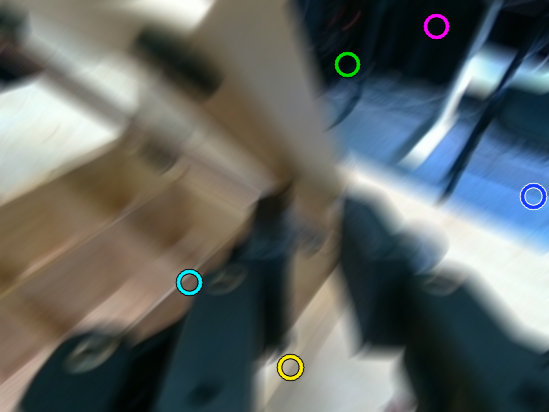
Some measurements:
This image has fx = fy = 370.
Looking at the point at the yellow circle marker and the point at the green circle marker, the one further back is the point at the green circle marker.
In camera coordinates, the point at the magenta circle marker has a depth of 181 centimeters.
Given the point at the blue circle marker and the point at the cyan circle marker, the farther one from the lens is the point at the blue circle marker.
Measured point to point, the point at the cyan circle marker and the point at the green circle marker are 190 centimeters apart.
